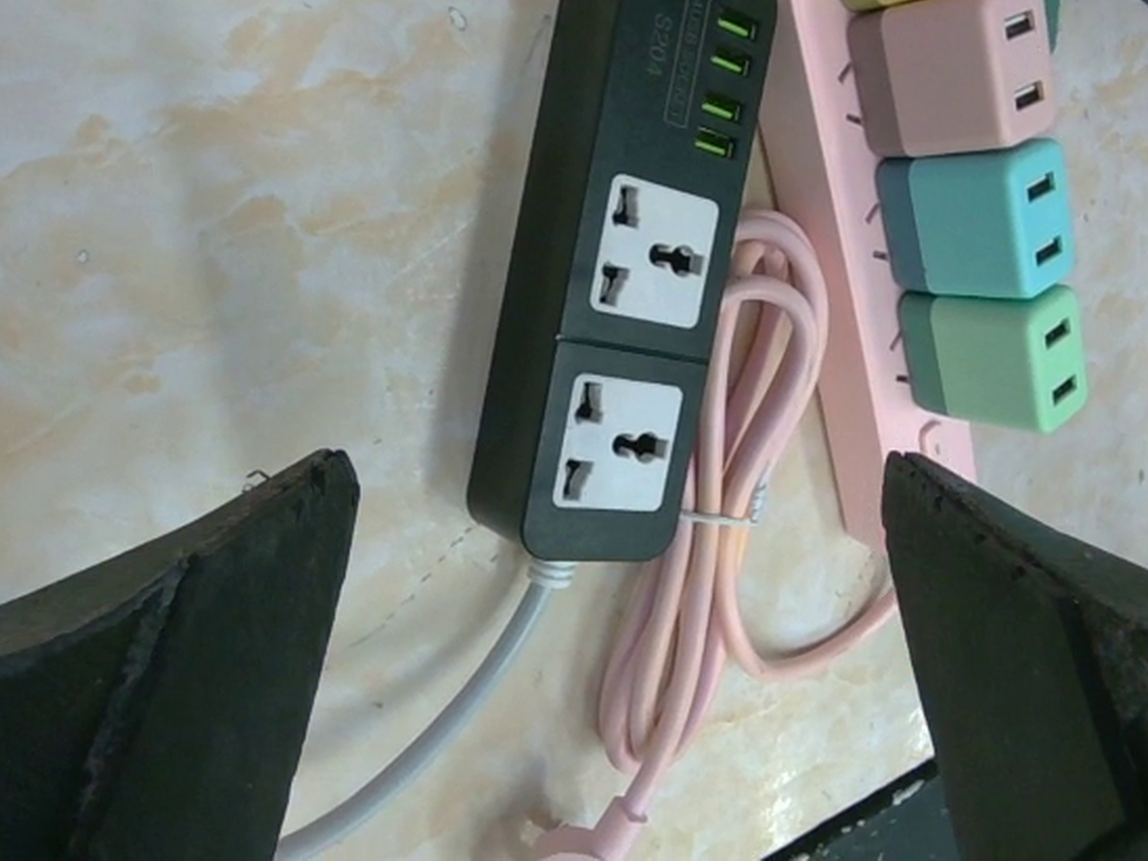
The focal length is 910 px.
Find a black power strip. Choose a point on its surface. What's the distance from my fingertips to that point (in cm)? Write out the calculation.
Where the fingertips would meet: at (616, 476), depth ≈ 14.9 cm
Black power strip: at (635, 254), depth ≈ 22.6 cm
Ahead = object depth - fingertip depth = 22.6 - 14.9 = 7.7 cm
Right of the fingertips ≈ 0.5 cm
Down from the fingertips ≈ -4.5 cm
Straight-line distance = √(ahead² + right² + down²) = √(7.7² + 0.5² + (-4.5)²) = 8.9 cm
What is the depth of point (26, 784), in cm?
6.7
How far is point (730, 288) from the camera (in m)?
0.250
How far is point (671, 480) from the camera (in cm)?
24.2
